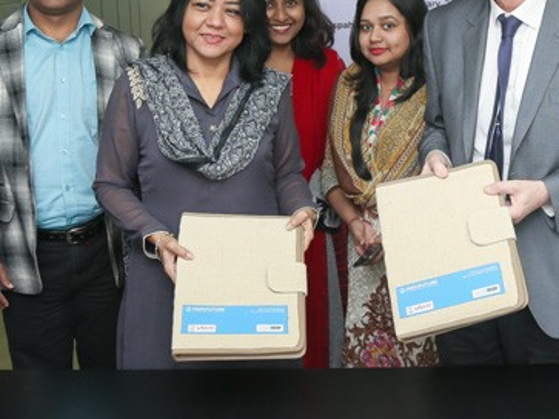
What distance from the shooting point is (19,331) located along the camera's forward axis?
119 inches

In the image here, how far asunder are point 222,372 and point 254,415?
10.3 inches

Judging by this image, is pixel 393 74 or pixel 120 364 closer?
pixel 120 364

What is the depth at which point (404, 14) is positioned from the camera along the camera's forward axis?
306 cm

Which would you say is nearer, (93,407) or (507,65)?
(93,407)

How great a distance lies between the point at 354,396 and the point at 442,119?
36.2 inches

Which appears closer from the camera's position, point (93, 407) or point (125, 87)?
point (93, 407)

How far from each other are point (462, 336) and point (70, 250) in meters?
1.28

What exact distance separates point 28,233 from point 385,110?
122 centimetres

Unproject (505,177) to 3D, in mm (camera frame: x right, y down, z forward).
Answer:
(578, -81, 2278)

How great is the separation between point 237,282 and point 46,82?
1.28 meters

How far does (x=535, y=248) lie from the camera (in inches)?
87.4

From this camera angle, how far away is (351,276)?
3.27 metres

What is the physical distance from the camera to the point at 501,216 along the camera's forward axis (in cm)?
188

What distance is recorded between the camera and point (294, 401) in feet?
6.25

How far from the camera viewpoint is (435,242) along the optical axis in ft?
6.25

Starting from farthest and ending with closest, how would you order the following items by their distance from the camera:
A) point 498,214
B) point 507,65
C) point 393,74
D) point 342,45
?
point 342,45 > point 393,74 > point 507,65 > point 498,214

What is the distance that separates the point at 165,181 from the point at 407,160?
87cm

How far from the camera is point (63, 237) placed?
2953 millimetres

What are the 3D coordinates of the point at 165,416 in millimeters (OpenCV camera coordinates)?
(-223, 412, 1868)

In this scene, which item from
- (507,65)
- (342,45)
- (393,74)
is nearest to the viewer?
(507,65)

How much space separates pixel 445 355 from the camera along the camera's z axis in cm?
247

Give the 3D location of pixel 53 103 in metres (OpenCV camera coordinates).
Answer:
(-0.70, -0.33, 2.97)
